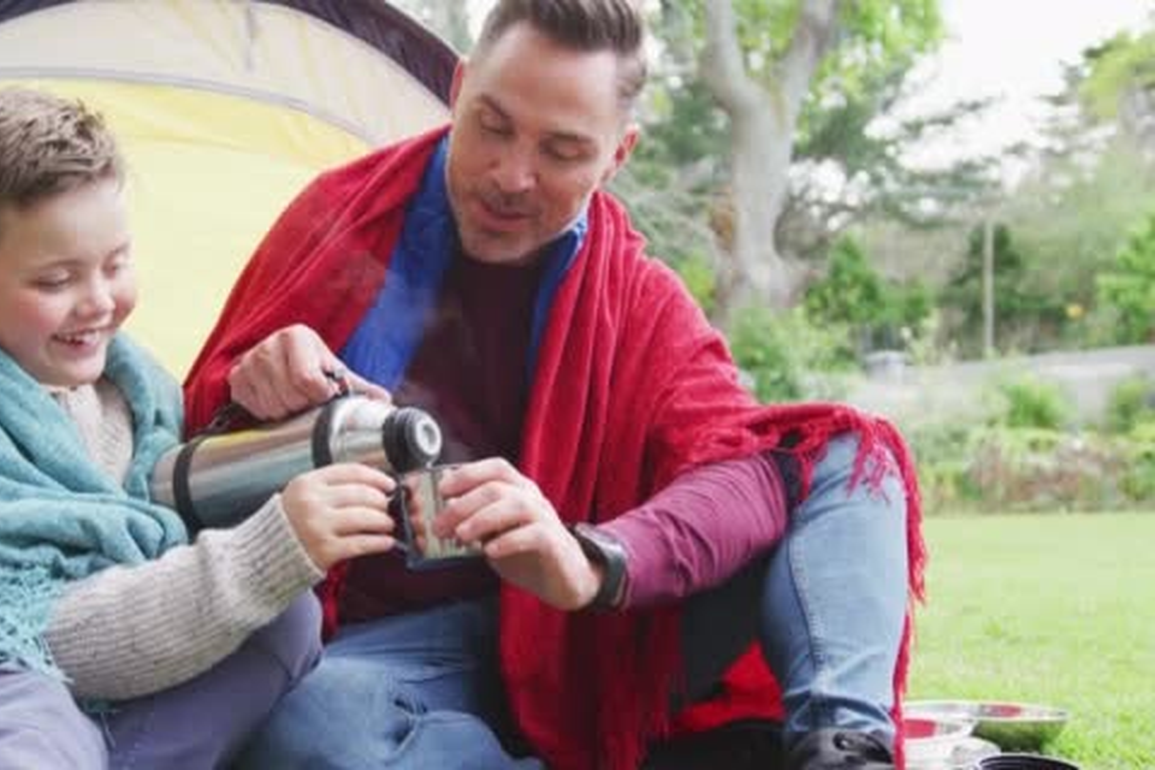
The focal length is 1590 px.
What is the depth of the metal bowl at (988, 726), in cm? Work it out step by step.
Edge pixels: (905, 713), (1065, 727)
True size ≈ 24.7 cm
Size in the image = √((1065 − 905)² + (727 − 713)²) = 161 px
Distance = focal length × true size ÷ size in the image = 1590 × 24.7 ÷ 161 = 243.9 cm
